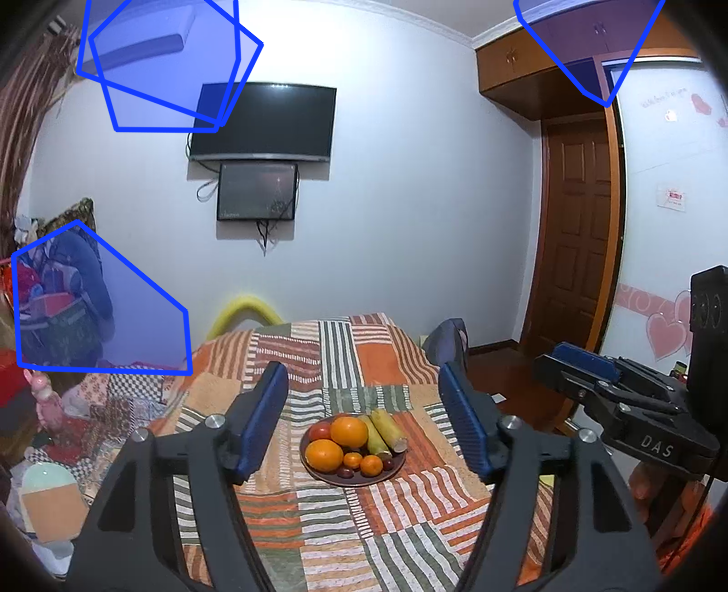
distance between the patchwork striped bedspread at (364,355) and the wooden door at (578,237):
185.2 centimetres.
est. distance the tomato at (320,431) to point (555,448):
46.3 centimetres.
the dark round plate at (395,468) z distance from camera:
40.0 centimetres.
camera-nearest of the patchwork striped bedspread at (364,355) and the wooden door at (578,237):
The patchwork striped bedspread.
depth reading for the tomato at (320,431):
46.1 centimetres.
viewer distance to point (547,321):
189.0 centimetres.
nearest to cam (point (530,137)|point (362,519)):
Point (362,519).
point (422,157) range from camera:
153.9 centimetres.
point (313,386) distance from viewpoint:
64.8 centimetres.
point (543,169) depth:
178.7 centimetres.
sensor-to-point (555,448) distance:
6.9 centimetres.
